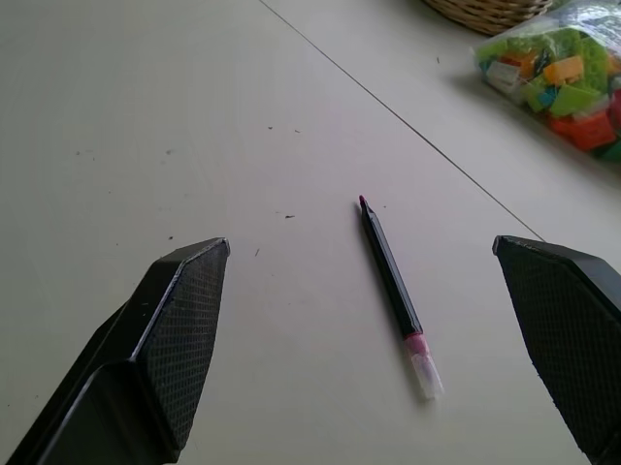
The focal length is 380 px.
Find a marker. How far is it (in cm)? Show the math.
Position in the image: (391, 282)
Endpoints: (363, 196), (433, 397)
Size in the image = √((433 − 363)² + (397 − 196)²) = 213 px
Actual size ≈ 13.9 cm
Depth = focal length × actual size / size in the image = 380 × 13.9 / 213 = 24.8 cm
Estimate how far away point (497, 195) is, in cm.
33.0
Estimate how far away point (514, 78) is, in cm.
39.1
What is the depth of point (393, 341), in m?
0.215
